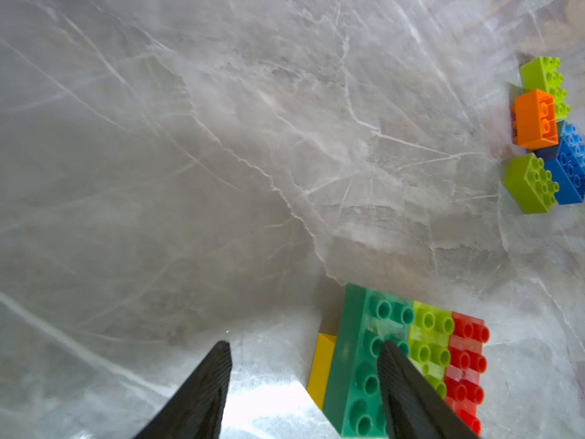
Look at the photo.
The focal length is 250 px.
1. Imagine looking back at the camera from the far side of the scene. Would the orange lego brick @ column 533, row 108 be on your right or left compared to the yellow brick @ column 326, row 340? Return JSON.
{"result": "left"}
2. Moving the orange lego brick @ column 533, row 108 and the yellow brick @ column 326, row 340 only sideways so that one eclipses the other as seen from the camera, which does the eclipsing, the orange lego brick @ column 533, row 108 or the yellow brick @ column 326, row 340? Return JSON.
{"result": "the yellow brick"}
3. Were the orange lego brick @ column 533, row 108 exchanged with an item placed at the very middle of the picture, in which direction, left or right, would the item be carried? Return JSON.
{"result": "right"}
4. If the camera's view of one object were obstructed by the other after lining them up, which would be doing the obstructing, the yellow brick @ column 326, row 340 or the orange lego brick @ column 533, row 108? Return JSON.
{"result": "the yellow brick"}
